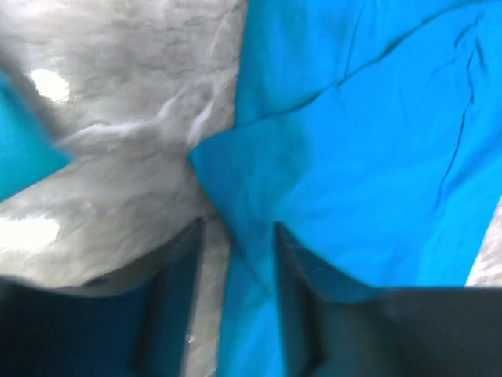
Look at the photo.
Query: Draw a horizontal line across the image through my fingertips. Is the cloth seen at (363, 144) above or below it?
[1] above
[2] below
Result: 1
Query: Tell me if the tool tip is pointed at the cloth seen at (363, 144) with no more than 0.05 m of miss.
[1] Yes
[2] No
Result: 2
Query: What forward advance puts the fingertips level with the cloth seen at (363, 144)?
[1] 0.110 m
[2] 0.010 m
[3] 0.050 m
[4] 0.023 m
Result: 3
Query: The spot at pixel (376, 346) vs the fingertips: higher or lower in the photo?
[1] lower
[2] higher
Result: 1
